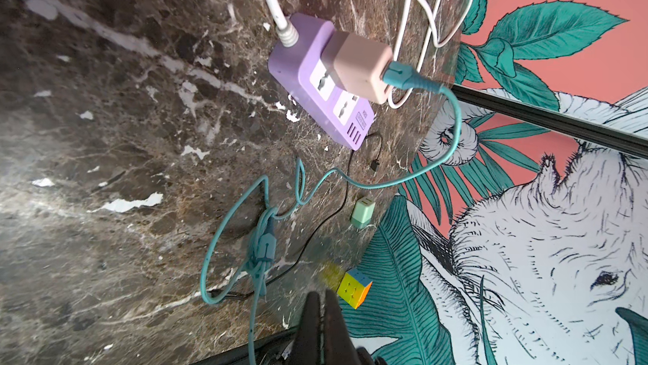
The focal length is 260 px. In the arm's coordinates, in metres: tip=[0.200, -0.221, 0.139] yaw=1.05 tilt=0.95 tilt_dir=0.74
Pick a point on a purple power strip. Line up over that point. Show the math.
Purple power strip: pixel (341, 111)
Spot straight below the gripper: (152, 160)
Offset right in the picture ≈ 0.150 m
Offset up in the picture ≈ -0.029 m (measured in the arm's xy plane; from this camera angle, the point appears above the landing spot)
Picture right, in the arm's axes = (cos(yaw), sin(yaw)) = (cos(1.05), sin(1.05)) = (0.498, 0.867)
Picture up, in the arm's axes = (-sin(yaw), cos(yaw)) = (-0.867, 0.498)
Move = offset right × picture right + offset up × picture up = 0.150 × (0.498, 0.867) + (-0.029) × (-0.867, 0.498) = (0.100, 0.116) m
Target = tip + move = (0.200, -0.221) + (0.100, 0.116) = (0.300, -0.105) m
Length of the move = √(0.100² + 0.116²) = 0.153 m
Lined up before the move (within 0.02 m)? 0.153 ≥ 0.02, so no
